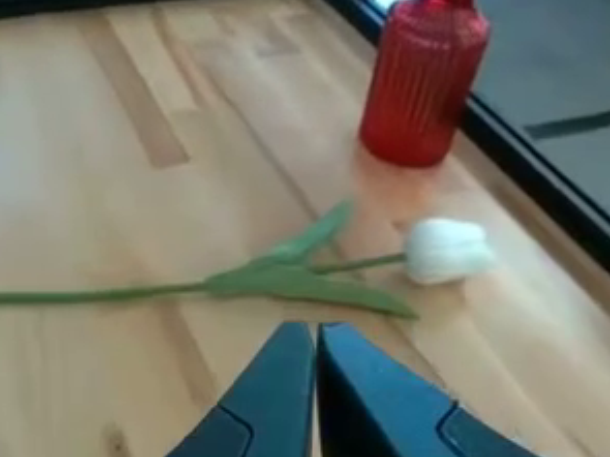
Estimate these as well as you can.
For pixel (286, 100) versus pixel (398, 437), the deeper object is pixel (286, 100).
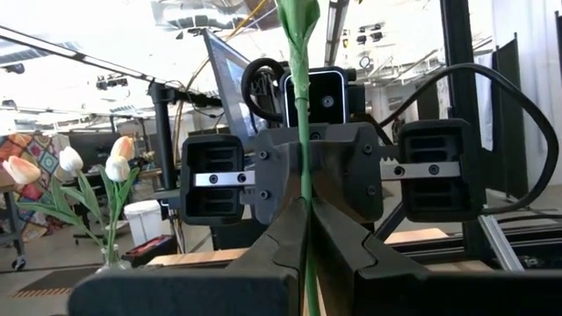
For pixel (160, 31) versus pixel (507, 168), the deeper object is pixel (160, 31).
